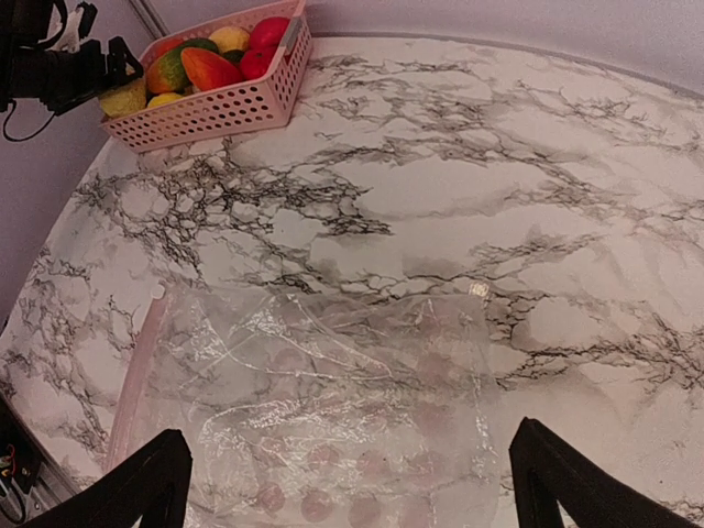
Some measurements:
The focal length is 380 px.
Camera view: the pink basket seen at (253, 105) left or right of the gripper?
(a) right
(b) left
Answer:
b
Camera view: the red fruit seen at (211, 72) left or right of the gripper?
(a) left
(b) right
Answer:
a
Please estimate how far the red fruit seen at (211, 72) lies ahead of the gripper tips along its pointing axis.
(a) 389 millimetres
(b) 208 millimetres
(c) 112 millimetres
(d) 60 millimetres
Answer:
a
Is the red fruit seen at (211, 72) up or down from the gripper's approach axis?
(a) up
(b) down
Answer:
a
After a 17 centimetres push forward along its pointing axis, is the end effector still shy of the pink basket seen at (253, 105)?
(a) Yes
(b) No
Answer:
a
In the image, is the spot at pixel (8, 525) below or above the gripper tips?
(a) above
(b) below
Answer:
b
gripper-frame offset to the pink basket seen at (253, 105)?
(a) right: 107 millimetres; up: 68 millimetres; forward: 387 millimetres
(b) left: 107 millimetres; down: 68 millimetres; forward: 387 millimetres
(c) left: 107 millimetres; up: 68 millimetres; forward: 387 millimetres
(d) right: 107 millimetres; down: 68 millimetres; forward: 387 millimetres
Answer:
c
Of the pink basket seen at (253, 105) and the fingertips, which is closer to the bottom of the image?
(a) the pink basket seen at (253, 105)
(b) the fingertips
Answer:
b
